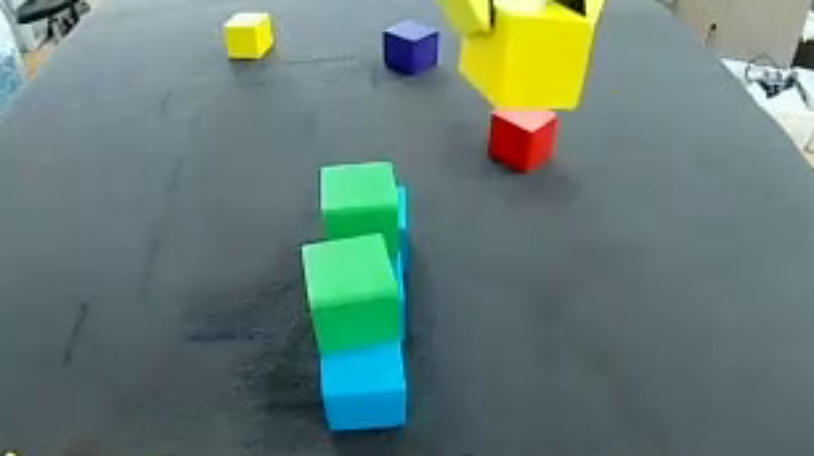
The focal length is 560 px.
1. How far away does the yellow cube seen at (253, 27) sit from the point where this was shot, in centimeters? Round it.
42 centimeters.
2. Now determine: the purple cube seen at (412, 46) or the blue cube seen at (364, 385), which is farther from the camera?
The purple cube is farther.
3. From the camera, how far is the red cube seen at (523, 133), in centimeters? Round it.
About 31 centimeters.
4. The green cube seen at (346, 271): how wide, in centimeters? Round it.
I'd say 3 centimeters.
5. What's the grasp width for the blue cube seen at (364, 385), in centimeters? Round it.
3 centimeters wide.
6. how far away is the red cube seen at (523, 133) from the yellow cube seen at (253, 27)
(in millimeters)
Looks like 249 millimeters.
